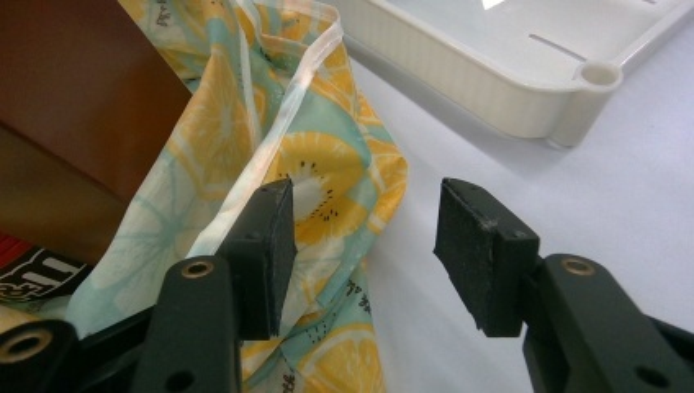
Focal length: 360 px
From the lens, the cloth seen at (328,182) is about 11 centimetres away.
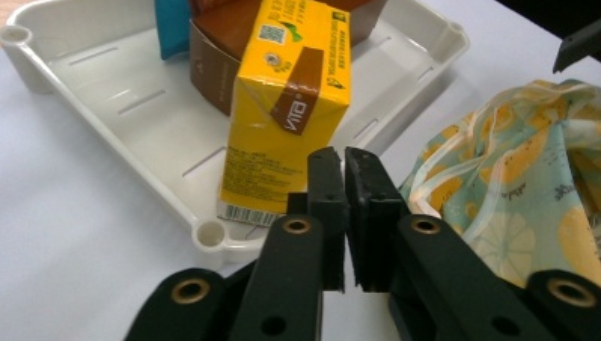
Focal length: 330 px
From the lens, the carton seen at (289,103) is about 12 centimetres away.
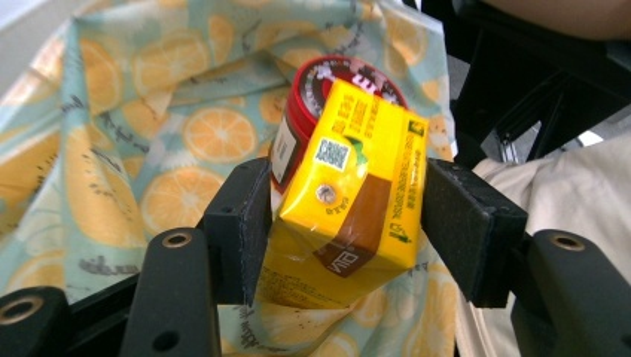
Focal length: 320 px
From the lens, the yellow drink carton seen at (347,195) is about 10 centimetres away.
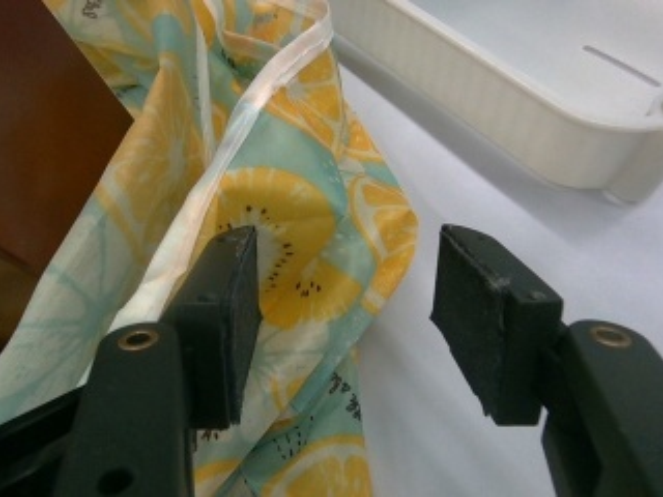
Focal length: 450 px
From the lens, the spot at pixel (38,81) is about 8 centimetres away.
